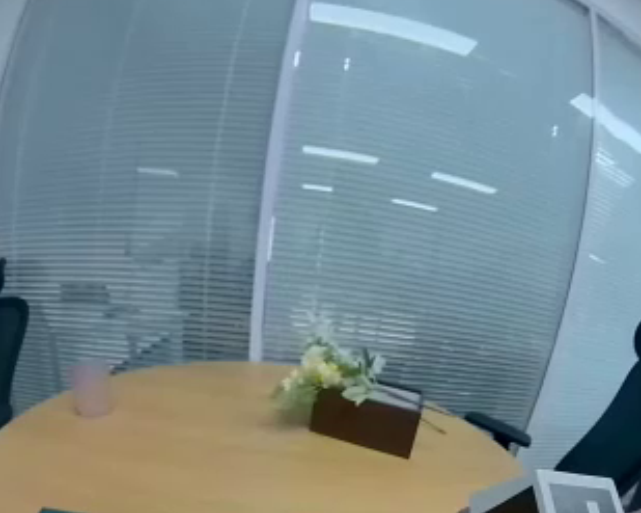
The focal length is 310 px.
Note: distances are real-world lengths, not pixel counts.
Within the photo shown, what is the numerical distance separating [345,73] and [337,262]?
1.920 feet

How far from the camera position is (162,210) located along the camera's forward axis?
94.1 centimetres

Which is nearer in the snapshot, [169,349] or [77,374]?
[77,374]

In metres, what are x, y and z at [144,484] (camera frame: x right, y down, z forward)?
(-0.247, 0.287, 0.311)

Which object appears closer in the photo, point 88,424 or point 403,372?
point 88,424

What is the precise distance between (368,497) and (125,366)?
91.8 cm

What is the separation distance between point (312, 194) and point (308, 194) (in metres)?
0.012

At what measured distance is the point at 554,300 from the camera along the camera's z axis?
3.263 ft

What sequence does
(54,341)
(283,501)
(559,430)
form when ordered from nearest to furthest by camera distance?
(283,501) < (54,341) < (559,430)

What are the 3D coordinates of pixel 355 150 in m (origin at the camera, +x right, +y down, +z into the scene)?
(0.102, -0.318, 0.970)

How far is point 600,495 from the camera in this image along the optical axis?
94 mm

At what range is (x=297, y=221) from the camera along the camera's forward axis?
95.6 cm

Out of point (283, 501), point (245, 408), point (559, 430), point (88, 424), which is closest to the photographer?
point (283, 501)

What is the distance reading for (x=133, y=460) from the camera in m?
0.358

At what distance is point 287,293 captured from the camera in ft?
3.102

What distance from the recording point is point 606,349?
0.995 meters

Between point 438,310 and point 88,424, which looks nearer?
point 88,424

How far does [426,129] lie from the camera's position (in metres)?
0.983

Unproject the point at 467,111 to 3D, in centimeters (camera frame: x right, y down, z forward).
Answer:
(46.0, -49.3, 99.1)

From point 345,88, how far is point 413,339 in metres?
0.808

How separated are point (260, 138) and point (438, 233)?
60.6cm

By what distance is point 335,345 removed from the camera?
0.568 meters

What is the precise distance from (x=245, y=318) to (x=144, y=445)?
54.8cm
